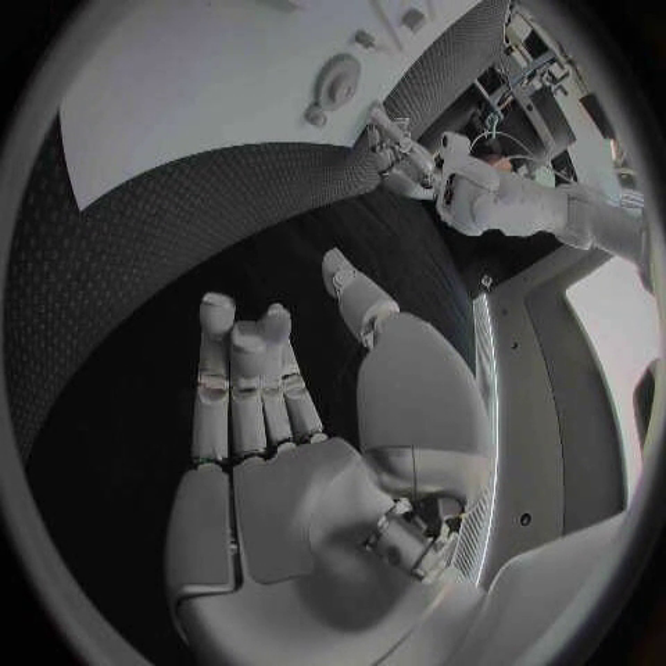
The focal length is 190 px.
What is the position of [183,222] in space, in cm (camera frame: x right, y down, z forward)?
(-15.7, -9.5, 15.3)

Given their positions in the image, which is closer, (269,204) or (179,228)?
(179,228)

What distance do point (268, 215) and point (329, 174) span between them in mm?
151

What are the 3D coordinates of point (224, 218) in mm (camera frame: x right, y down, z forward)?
(-138, -121, 207)

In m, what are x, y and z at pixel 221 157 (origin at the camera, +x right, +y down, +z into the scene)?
(-0.104, -0.136, 0.133)

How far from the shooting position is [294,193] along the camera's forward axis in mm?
303

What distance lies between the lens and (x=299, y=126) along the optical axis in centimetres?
17.0

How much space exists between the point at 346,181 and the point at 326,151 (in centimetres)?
18.8

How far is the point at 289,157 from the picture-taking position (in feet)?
0.690

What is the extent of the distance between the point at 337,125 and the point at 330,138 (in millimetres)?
20

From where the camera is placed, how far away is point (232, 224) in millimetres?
230

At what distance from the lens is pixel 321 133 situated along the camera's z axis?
20.7cm

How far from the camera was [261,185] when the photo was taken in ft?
0.709

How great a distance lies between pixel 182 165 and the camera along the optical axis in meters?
0.105

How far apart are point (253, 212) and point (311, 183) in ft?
0.438

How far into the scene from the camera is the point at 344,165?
350 millimetres

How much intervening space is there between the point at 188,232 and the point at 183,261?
1.69 inches

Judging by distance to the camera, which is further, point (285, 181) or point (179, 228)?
point (285, 181)

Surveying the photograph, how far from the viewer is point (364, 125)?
0.823 ft

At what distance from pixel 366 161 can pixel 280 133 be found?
13.46 inches
